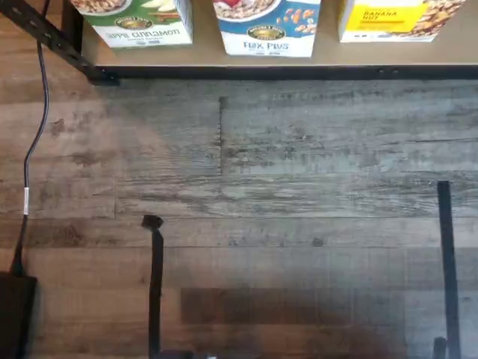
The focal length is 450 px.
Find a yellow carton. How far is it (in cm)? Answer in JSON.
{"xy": [367, 20], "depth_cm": 58.2}
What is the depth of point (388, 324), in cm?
70.1
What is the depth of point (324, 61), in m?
0.663
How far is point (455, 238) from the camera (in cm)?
70.0
